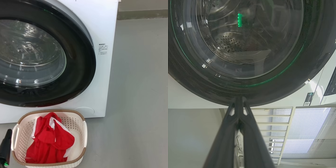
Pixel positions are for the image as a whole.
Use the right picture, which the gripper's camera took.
### I'd like the distance from the camera to the point at column 186, row 4.
Approx. 27.6 cm.

### I'd like the distance from the camera to the point at column 186, row 131.
Approx. 83.4 cm.

### I'd like the distance from the camera to the point at column 171, row 121.
Approx. 66.1 cm.

### I'd like the distance from the camera to the point at column 168, row 98.
Approx. 43.7 cm.

### I'd like the distance from the camera to the point at column 286, row 20.
Approx. 32.9 cm.

### I'd like the distance from the camera to the point at column 173, row 127.
Approx. 67.6 cm.

### depth from camera for the point at column 191, row 111
Approx. 91.4 cm.

